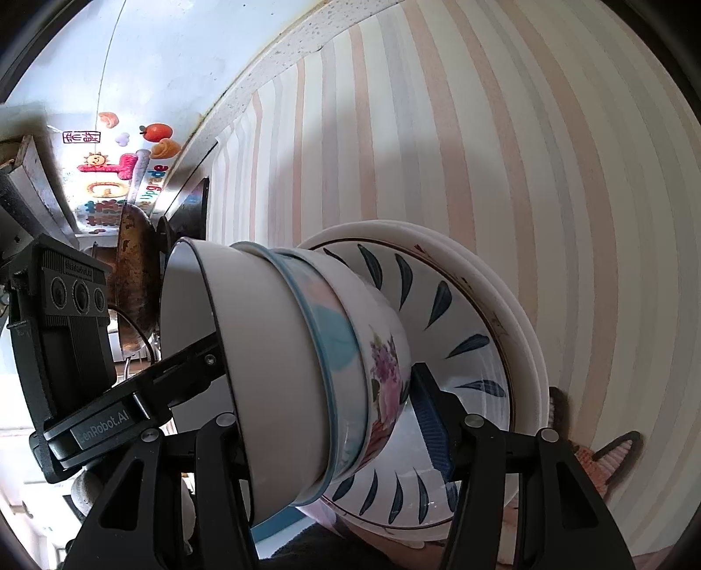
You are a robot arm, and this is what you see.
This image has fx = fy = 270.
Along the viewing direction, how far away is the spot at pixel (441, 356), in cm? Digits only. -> 12.2
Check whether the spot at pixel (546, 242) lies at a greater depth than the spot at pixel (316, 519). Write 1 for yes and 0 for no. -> 0
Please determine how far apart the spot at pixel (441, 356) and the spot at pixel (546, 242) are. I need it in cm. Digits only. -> 7.8
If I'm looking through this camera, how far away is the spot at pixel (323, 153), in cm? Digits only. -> 19.9
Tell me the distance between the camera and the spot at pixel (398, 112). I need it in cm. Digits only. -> 15.1
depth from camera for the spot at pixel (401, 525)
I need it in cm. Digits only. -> 11.8
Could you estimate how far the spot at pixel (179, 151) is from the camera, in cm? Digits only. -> 38.1
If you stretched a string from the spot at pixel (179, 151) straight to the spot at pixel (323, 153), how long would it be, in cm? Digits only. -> 38.0
